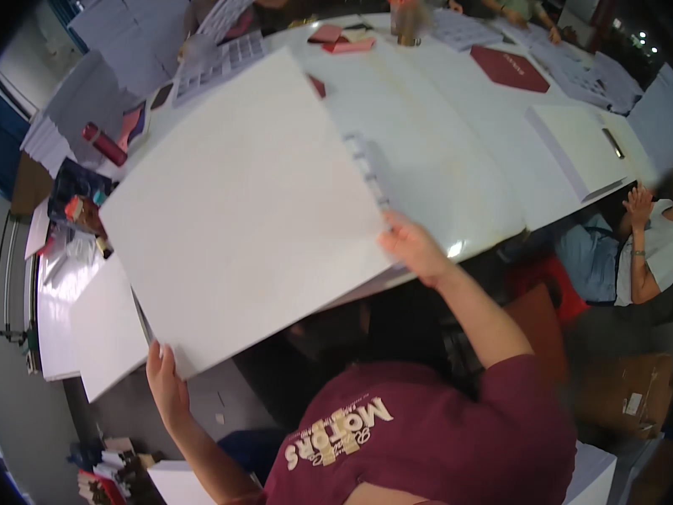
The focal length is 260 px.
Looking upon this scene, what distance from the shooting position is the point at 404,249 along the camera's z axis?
340 mm

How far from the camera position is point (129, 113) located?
2.639ft

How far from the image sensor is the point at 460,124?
0.610 meters

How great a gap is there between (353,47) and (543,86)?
781 mm

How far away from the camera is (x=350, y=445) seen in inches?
8.55

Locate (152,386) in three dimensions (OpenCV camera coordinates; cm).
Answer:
(-29.1, 20.7, 28.9)

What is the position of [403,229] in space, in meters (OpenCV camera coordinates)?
(0.092, -0.031, 0.347)

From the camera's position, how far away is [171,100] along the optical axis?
0.788 m

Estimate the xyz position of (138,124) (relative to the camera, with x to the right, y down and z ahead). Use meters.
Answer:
(-0.876, -0.573, 0.791)

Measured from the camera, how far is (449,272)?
0.332 m

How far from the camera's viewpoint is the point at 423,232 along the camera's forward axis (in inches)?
13.44

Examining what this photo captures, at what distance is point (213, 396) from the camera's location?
1127 millimetres

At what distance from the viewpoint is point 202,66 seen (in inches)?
31.90
